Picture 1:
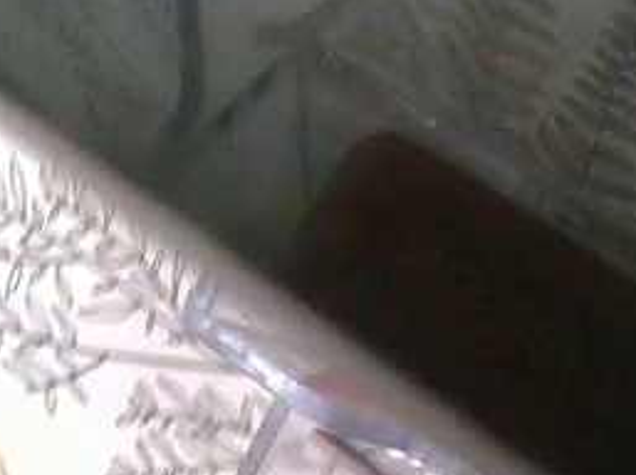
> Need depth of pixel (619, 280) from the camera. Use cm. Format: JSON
{"result_cm": 10.6}
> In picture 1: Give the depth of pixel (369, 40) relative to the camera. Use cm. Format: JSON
{"result_cm": 12.4}
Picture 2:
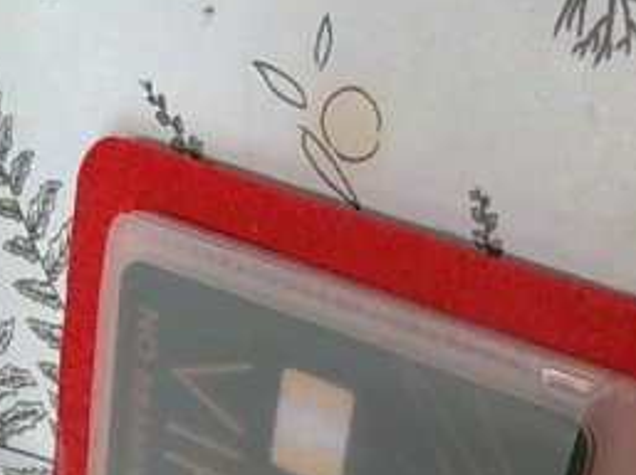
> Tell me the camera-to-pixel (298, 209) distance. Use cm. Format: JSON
{"result_cm": 9.9}
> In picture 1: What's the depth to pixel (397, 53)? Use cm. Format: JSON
{"result_cm": 12.2}
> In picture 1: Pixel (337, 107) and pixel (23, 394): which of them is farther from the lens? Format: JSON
{"result": "pixel (23, 394)"}
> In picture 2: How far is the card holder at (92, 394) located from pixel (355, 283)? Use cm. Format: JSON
{"result_cm": 3.9}
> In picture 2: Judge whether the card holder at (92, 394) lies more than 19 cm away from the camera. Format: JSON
{"result": false}
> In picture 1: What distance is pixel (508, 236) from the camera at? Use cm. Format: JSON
{"result_cm": 11.3}
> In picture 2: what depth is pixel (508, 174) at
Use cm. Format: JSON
{"result_cm": 8.9}
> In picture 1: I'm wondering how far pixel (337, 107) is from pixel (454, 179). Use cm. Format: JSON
{"result_cm": 1.8}
